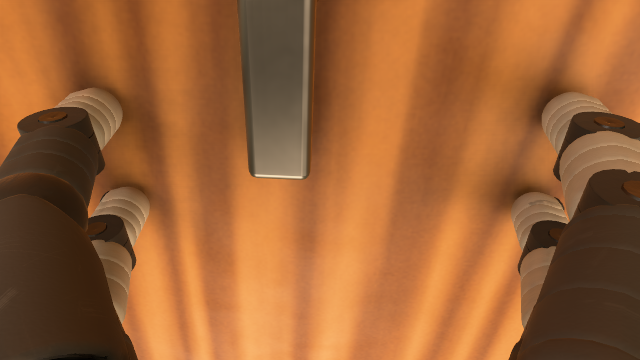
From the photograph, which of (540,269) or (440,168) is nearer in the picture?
(540,269)

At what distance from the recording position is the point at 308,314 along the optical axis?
186 mm

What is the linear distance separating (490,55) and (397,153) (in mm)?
42

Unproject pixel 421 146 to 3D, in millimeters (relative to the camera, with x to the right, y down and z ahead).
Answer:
(35, -12, 136)

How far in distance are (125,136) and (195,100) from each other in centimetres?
3.0

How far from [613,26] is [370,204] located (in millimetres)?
92

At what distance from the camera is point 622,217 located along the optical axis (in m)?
0.065

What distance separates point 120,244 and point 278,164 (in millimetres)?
55

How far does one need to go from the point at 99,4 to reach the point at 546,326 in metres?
0.132

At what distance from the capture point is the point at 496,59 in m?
0.120

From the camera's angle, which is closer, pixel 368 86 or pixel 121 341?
pixel 121 341

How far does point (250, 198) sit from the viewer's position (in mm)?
150

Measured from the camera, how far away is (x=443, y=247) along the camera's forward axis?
0.161 meters

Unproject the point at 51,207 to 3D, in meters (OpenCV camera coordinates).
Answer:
(-0.047, 0.005, 0.070)

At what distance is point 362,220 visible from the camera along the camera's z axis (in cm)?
15.4

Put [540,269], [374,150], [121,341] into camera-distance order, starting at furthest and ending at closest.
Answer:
1. [374,150]
2. [540,269]
3. [121,341]

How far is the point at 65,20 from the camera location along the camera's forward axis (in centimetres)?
11.6

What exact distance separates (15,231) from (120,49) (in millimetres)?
77

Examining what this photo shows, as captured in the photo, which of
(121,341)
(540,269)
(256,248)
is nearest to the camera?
(121,341)

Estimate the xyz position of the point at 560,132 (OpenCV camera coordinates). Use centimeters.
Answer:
(6.6, -1.3, 10.9)

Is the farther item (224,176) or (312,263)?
(312,263)

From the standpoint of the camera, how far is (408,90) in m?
0.125

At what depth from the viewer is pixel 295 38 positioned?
0.102 m
